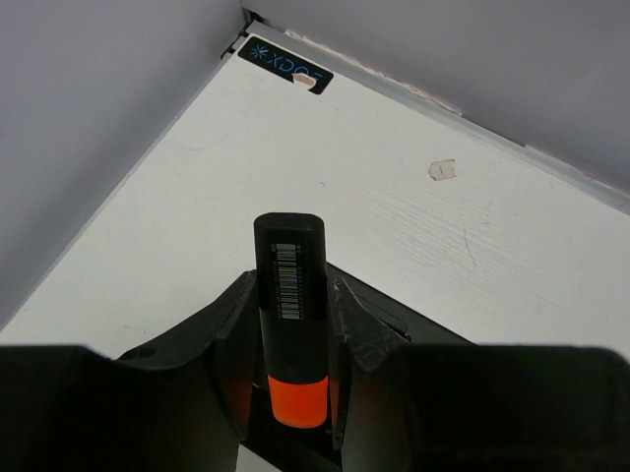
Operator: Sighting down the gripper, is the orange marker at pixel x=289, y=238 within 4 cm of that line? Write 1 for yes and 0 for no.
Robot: 1
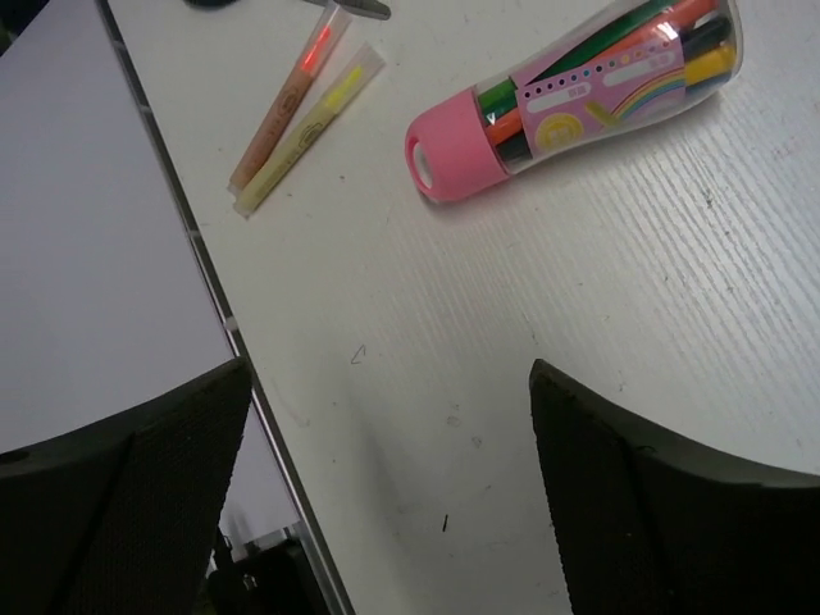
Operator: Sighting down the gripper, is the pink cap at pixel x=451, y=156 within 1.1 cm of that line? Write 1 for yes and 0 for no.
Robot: 0
